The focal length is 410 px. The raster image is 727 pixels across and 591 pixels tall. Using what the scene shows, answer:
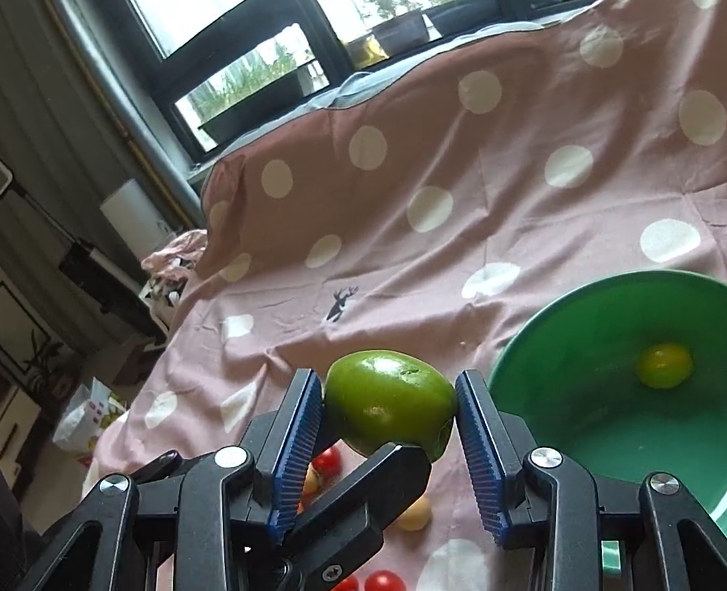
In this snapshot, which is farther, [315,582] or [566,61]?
[566,61]

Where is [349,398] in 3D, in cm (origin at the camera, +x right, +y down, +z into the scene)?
(-0.4, 2.9, 11.5)

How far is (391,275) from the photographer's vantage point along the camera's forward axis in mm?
495

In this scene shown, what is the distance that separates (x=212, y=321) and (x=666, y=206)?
69.4cm

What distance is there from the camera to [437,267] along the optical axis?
0.486 meters

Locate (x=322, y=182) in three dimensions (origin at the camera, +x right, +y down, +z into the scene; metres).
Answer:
(-0.072, -0.193, 0.681)

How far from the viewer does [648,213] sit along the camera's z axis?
369mm

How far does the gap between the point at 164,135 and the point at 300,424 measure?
1539 mm

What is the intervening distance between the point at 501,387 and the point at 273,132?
24.86 inches

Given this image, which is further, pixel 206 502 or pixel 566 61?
pixel 566 61

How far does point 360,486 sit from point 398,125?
59.8 centimetres

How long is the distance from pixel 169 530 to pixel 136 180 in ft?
4.718

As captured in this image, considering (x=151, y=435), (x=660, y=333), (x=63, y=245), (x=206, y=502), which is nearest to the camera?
(x=206, y=502)

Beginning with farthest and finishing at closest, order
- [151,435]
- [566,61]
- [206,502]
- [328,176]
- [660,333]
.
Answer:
[328,176], [151,435], [566,61], [660,333], [206,502]

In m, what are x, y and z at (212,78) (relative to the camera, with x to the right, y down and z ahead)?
(-0.564, -0.778, 1.275)

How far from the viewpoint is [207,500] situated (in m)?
0.068

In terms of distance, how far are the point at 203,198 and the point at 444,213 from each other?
0.508m

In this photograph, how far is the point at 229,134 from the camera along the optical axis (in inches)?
56.00

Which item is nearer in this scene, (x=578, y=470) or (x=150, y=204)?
(x=578, y=470)

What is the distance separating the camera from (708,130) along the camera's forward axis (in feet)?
1.090

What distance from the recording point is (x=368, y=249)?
0.581 m

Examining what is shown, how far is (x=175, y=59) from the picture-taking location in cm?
117.5

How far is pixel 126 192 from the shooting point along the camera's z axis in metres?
1.127
